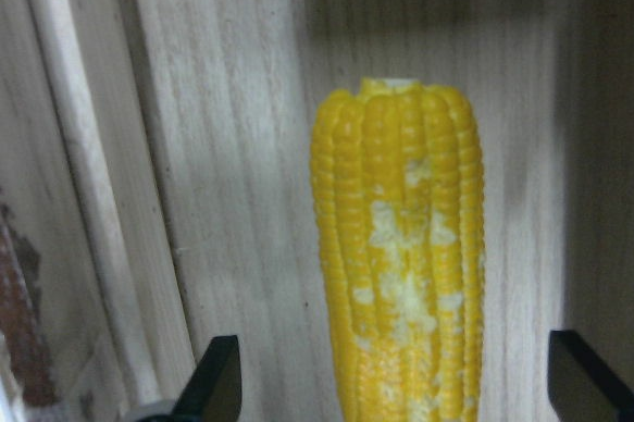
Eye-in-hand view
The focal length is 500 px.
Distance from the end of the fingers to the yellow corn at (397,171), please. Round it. Approximately 3 inches
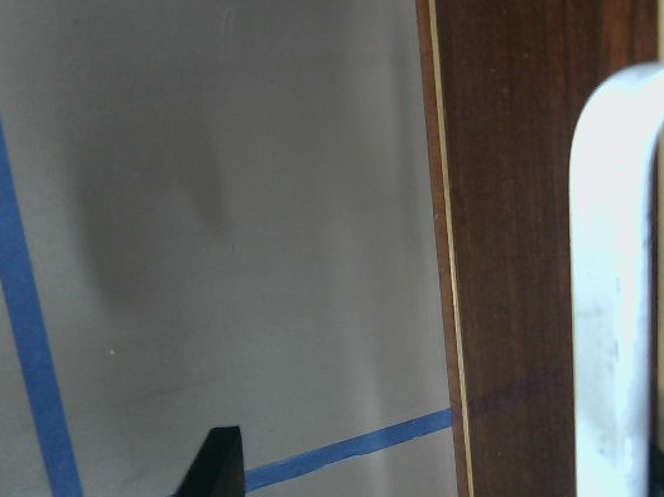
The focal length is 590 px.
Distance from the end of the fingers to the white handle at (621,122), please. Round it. Approximately 4 inches
